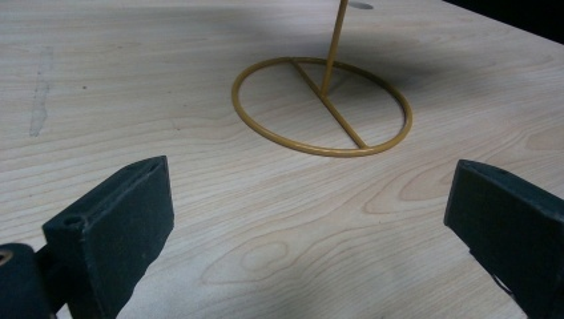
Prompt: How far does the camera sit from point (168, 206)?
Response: 85 mm

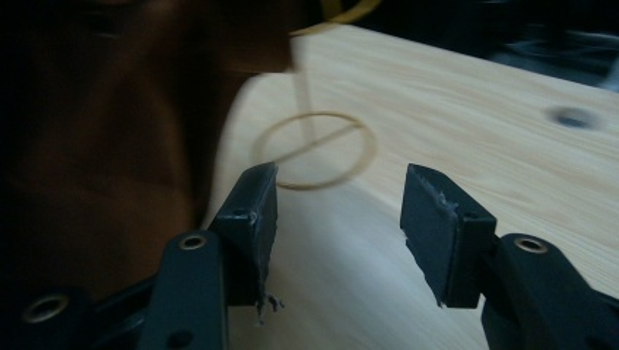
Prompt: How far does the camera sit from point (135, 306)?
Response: 62 mm

